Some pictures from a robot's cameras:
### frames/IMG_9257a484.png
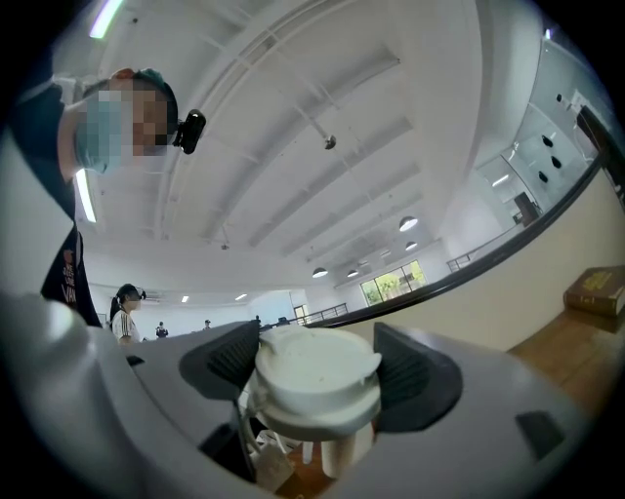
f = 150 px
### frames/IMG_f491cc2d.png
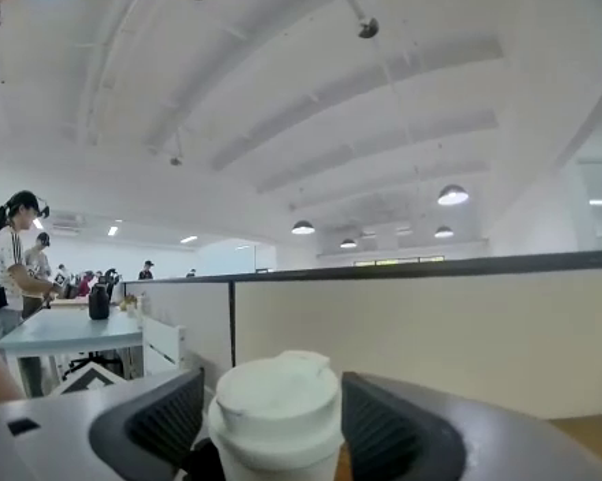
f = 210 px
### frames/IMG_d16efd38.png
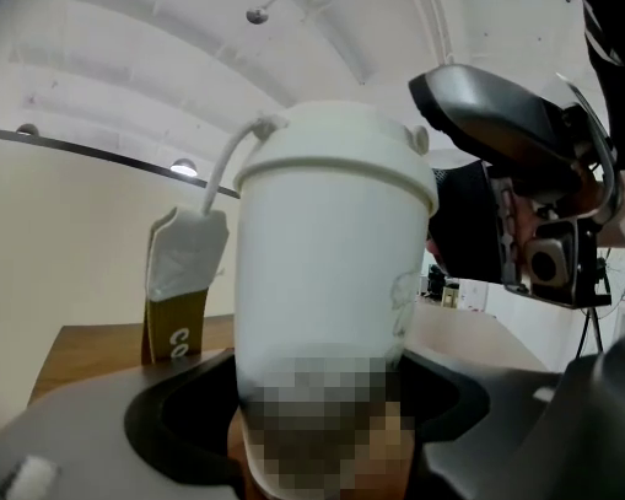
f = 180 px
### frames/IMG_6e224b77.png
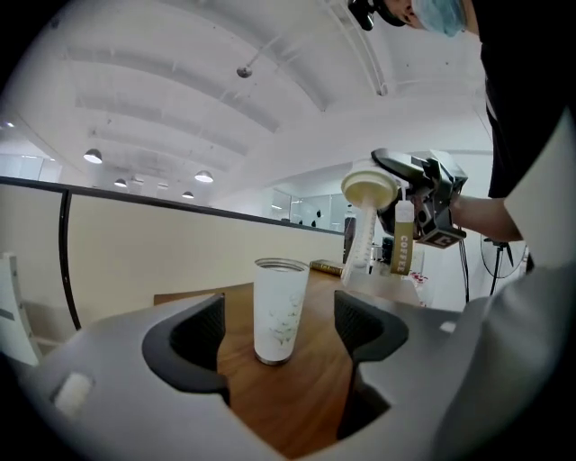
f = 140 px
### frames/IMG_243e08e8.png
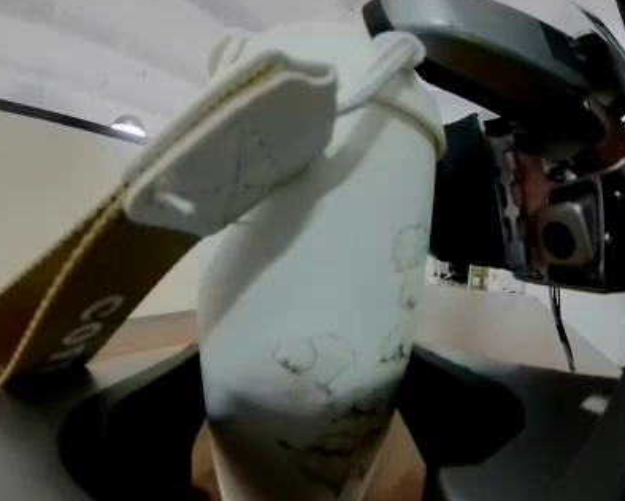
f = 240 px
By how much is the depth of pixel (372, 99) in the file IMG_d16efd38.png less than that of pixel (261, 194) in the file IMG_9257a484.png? 89 cm
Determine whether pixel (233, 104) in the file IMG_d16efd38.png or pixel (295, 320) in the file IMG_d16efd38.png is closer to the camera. pixel (295, 320) in the file IMG_d16efd38.png
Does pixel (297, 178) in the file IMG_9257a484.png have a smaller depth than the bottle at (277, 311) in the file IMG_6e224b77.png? no
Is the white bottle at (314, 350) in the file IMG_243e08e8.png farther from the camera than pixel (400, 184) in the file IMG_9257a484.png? no
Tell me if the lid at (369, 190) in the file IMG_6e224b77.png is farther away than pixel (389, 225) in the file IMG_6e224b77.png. no
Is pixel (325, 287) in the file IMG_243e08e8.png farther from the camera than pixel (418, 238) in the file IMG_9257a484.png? no
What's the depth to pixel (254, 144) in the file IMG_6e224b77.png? 372 cm
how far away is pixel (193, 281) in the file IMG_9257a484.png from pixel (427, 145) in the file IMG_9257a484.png 650 cm
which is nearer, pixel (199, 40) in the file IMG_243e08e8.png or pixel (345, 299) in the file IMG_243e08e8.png pixel (345, 299) in the file IMG_243e08e8.png
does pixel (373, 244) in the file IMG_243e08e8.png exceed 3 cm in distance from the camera yes
